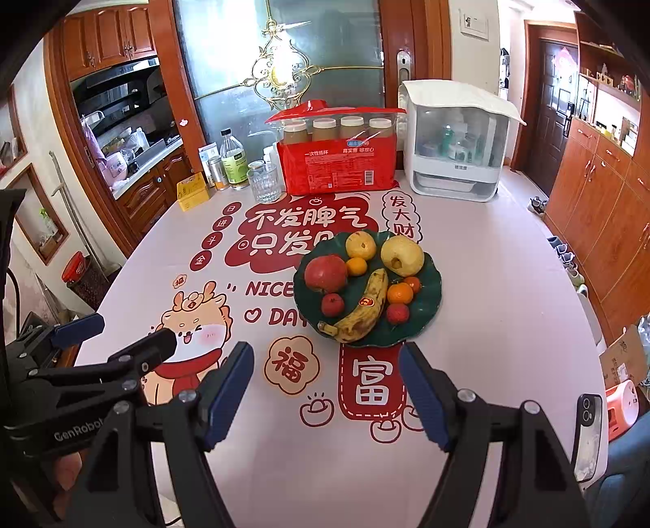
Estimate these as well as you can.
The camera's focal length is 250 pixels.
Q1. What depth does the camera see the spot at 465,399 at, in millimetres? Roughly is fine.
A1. 74 mm

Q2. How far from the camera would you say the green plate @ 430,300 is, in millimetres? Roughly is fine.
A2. 352 mm

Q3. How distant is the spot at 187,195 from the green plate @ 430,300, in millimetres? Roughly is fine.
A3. 718 mm

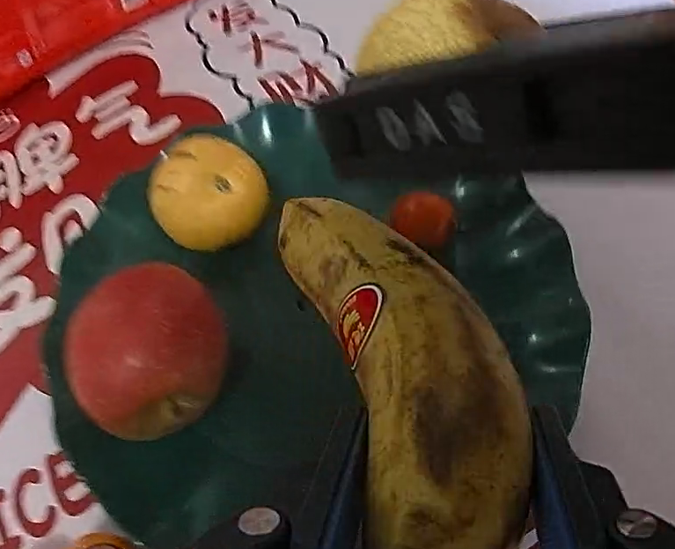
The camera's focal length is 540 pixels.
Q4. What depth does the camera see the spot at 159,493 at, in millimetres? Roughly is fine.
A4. 187 mm

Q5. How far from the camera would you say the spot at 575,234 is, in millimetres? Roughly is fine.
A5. 266 mm

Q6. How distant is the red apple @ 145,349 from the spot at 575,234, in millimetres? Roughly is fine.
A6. 216 mm

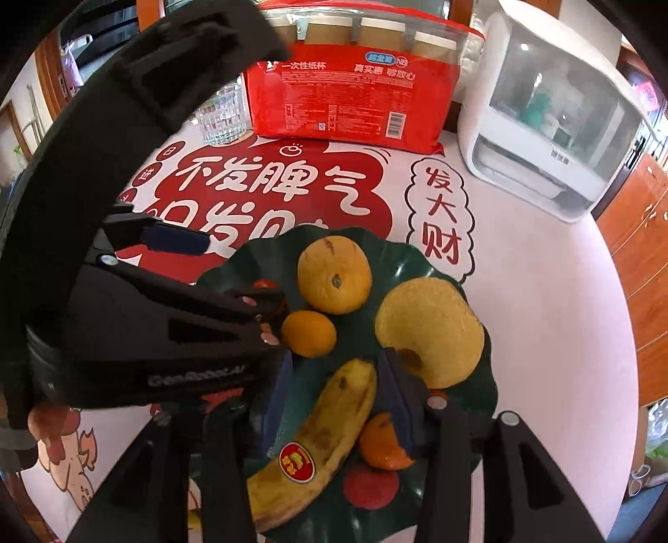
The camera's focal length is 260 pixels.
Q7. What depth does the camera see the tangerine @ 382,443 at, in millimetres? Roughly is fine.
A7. 119 mm

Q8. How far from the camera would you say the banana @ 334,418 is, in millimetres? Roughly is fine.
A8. 126 mm

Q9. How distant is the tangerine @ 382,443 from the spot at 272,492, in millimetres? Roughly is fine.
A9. 66 mm

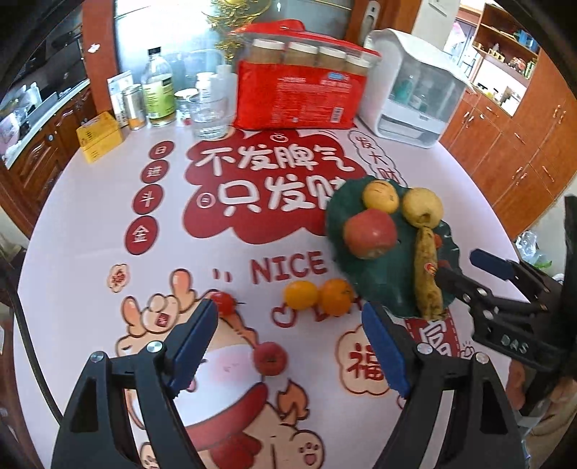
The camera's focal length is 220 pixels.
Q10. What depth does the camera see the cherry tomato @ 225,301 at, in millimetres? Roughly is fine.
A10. 211 mm

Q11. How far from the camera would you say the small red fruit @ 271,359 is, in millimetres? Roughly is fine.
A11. 182 mm

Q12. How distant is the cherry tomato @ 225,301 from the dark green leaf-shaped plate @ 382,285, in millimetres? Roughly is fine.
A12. 185 mm

